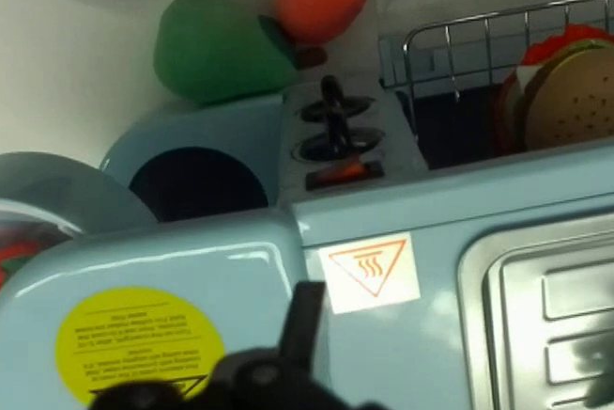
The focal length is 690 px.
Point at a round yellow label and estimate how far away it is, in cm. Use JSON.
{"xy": [137, 335], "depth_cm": 26.6}
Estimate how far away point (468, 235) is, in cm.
27.1
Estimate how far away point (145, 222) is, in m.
0.309
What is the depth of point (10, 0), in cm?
41.0
